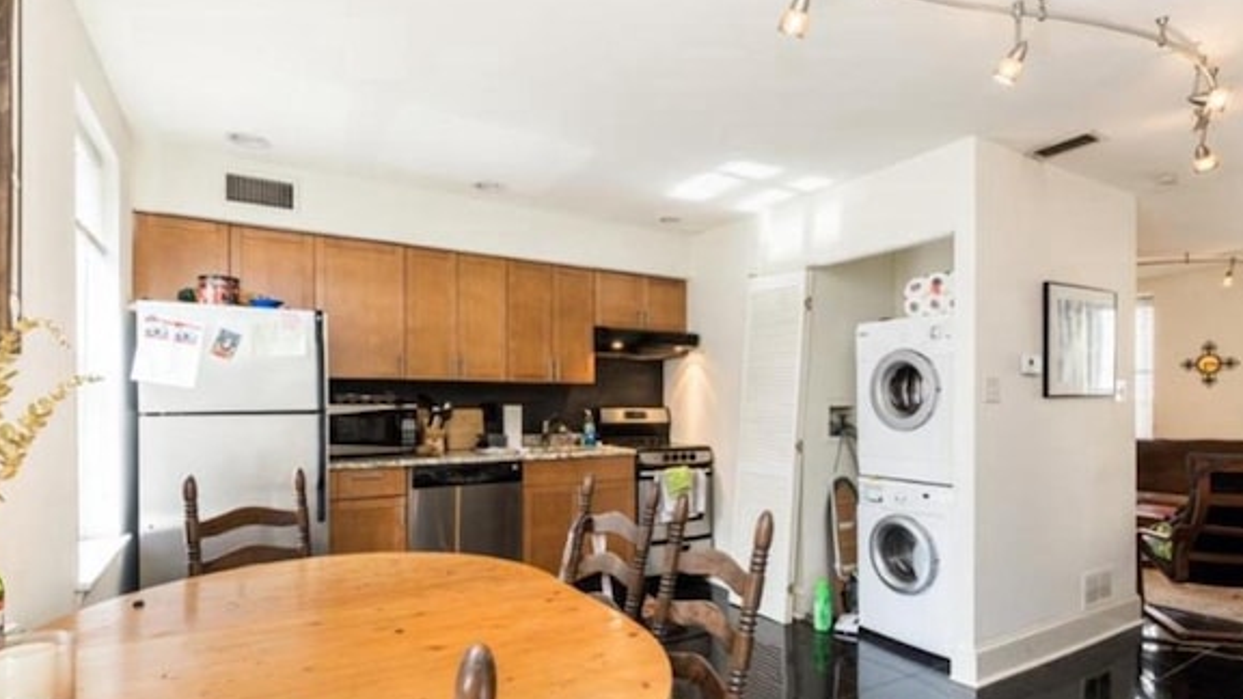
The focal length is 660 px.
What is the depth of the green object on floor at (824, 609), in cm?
377.5
